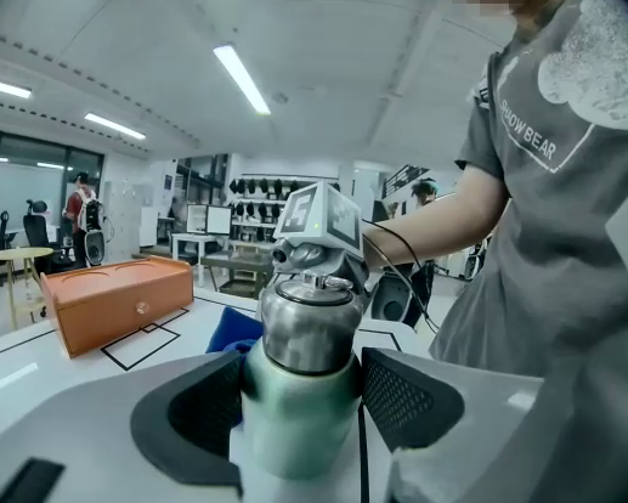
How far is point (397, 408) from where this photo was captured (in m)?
0.06

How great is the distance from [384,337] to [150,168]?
608.6 cm

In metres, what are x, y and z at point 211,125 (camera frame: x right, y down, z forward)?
(-1.940, -2.470, 2.881)

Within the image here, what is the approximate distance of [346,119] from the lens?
266.1 centimetres

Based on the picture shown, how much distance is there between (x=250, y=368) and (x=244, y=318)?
7.7 centimetres

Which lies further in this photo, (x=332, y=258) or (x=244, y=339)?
(x=332, y=258)

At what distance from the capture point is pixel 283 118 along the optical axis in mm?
2762

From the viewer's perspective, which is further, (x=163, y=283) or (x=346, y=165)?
(x=346, y=165)

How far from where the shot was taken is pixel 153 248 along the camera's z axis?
3830 mm

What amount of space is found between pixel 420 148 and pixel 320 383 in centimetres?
430.7

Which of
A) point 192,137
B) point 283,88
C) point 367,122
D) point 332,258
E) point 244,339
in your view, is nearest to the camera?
point 244,339

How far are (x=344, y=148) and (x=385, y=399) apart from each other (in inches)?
161.93

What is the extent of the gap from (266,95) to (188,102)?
1.29 m

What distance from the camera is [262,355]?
0.252ft

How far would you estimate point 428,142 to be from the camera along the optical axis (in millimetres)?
2871

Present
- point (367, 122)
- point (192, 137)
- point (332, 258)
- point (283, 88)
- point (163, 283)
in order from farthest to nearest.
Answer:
point (192, 137) → point (367, 122) → point (283, 88) → point (163, 283) → point (332, 258)

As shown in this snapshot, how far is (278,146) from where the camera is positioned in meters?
3.69

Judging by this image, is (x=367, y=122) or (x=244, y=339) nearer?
(x=244, y=339)

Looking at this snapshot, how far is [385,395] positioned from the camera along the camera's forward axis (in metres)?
0.07

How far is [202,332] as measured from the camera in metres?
0.24

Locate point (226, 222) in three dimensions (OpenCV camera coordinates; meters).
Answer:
(-1.346, -0.450, 2.647)

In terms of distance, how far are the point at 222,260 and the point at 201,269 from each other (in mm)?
1407

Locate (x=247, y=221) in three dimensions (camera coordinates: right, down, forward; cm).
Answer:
(-120.6, -54.7, 318.4)
